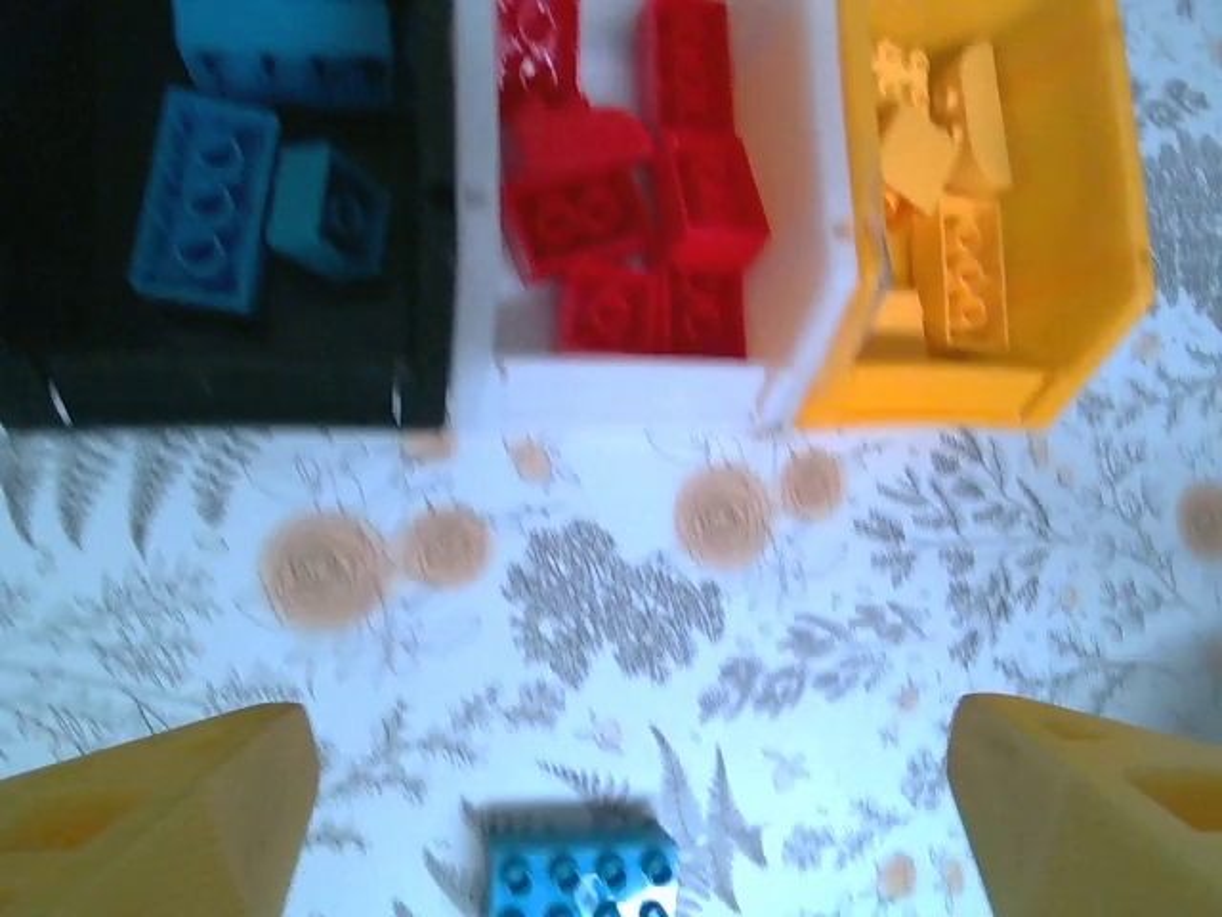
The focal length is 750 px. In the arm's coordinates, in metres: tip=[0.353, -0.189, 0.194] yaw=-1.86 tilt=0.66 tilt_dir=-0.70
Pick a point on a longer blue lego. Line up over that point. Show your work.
Longer blue lego: pixel (273, 52)
Spot straight below the gripper: (479, 629)
Offset right in the picture ≈ -0.069 m
Offset up in the picture ≈ 0.180 m
Picture right, in the arm's axes = (cos(yaw), sin(yaw)) = (cos(-1.86), sin(-1.86)) = (-0.285, -0.958)
Picture up, in the arm's axes = (-sin(yaw), cos(yaw)) = (0.958, -0.285)
Move = offset right × picture right + offset up × picture up = -0.069 × (-0.285, -0.958) + 0.180 × (0.958, -0.285) = (0.192, 0.015) m
New position = tip + move = (0.353, -0.189) + (0.192, 0.015) = (0.545, -0.174) m
Distance to move = √(0.192² + 0.015²) = 0.193 m
Lined up before moving (within 0.02 m)? 0.193 ≥ 0.02, so no
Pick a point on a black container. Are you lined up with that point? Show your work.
Black container: pixel (73, 75)
Spot straight below the gripper: (479, 629)
Offset right in the picture ≈ -0.128 m
Offset up in the picture ≈ 0.173 m
Picture right, in the arm's axes = (cos(yaw), sin(yaw)) = (cos(-1.86), sin(-1.86)) = (-0.285, -0.958)
Picture up, in the arm's axes = (-sin(yaw), cos(yaw)) = (0.958, -0.285)
Move = offset right × picture right + offset up × picture up = -0.128 × (-0.285, -0.958) + 0.173 × (0.958, -0.285) = (0.202, 0.073) m
New position = tip + move = (0.353, -0.189) + (0.202, 0.073) = (0.555, -0.116) m
Distance to move = √(0.202² + 0.073²) = 0.215 m
Lined up (within 0.02 m)? 0.215 ≥ 0.02, so no
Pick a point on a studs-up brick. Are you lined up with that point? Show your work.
Studs-up brick: pixel (684, 75)
Spot straight below the gripper: (479, 629)
Offset right in the picture ≈ 0.072 m
Offset up in the picture ≈ 0.207 m
Picture right, in the arm's axes = (cos(yaw), sin(yaw)) = (cos(-1.86), sin(-1.86)) = (-0.285, -0.958)
Picture up, in the arm's axes = (-sin(yaw), cos(yaw)) = (0.958, -0.285)
Move = offset right × picture right + offset up × picture up = 0.072 × (-0.285, -0.958) + 0.207 × (0.958, -0.285) = (0.178, -0.128) m
New position = tip + move = (0.353, -0.189) + (0.178, -0.128) = (0.531, -0.317) m
Distance to move = √(0.178² + (-0.128)²) = 0.219 m
Lined up (within 0.02 m)? 0.219 ≥ 0.02, so no
